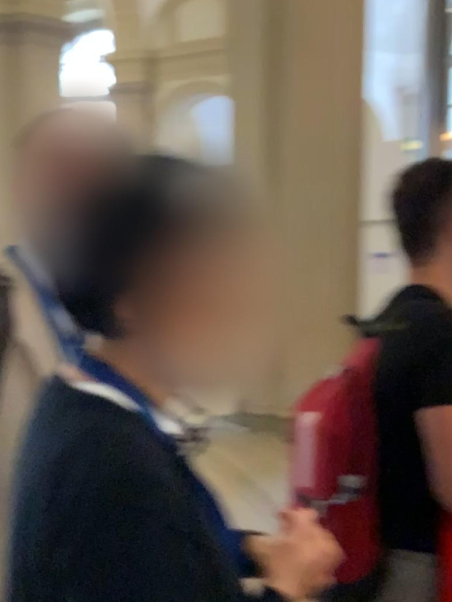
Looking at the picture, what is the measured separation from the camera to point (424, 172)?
1874 mm

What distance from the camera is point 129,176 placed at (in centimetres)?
92

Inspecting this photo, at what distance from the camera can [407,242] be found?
6.13 feet

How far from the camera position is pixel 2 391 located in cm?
150

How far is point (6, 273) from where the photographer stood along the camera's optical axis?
1.56 metres

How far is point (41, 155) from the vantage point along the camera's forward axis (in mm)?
1569

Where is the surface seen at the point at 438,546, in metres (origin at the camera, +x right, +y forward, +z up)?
(0.38, 1.69, -0.44)

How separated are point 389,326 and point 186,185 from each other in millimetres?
934

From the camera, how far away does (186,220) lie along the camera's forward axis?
2.98ft

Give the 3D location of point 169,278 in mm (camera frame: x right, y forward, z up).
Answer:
(-55, 915, 22)

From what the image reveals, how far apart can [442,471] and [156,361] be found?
2.63 feet

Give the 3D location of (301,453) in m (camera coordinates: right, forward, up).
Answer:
(0.15, 1.85, -0.30)

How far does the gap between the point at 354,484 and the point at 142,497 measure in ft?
2.94

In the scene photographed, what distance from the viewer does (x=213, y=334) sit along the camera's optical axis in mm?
946

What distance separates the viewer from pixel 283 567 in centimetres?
105
